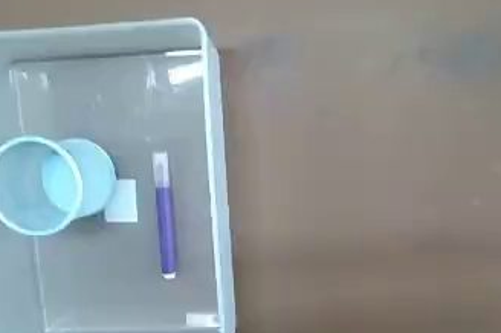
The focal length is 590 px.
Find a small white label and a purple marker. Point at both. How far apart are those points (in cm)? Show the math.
Small white label: at (121, 202), depth ≈ 62.8 cm
Purple marker: at (167, 214), depth ≈ 62.1 cm
Offset across the image ≈ 5.2 cm
Depth offset = 62.8 - 62.1 = 0.7 cm
Straight-line distance = sqrt(offset across the image^2 + depth offset^2) = sqrt(5.2^2 + 0.7^2) = 5.2 cm
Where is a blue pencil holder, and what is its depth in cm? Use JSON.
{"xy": [34, 185], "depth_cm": 58.3}
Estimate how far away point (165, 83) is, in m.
0.60
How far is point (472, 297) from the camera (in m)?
0.62
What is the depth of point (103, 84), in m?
0.61
